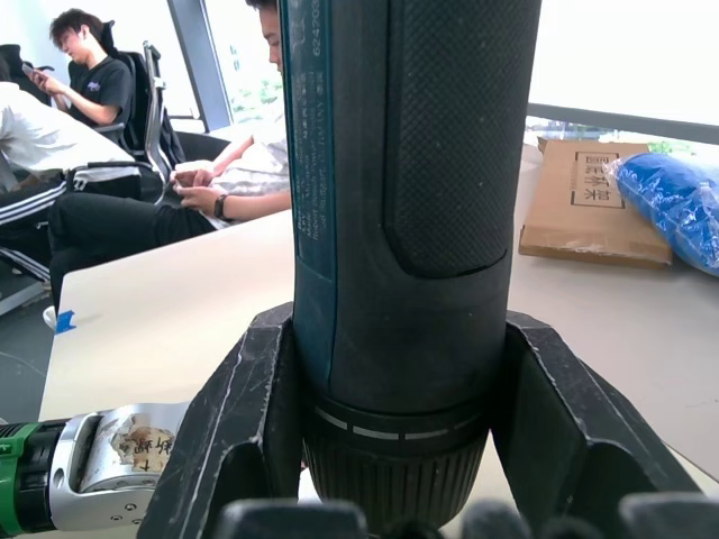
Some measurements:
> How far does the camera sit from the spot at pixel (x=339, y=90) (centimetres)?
6 centimetres or so.
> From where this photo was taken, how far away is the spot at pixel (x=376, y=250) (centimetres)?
I'd estimate 6 centimetres.
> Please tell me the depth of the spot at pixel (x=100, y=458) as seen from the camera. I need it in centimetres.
Maybe 23 centimetres.
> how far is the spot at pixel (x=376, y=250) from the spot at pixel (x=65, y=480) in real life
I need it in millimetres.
Roughly 237 millimetres.
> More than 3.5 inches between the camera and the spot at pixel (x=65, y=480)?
Yes
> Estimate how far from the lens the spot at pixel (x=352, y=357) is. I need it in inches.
The camera is 3 inches from the spot at pixel (x=352, y=357).
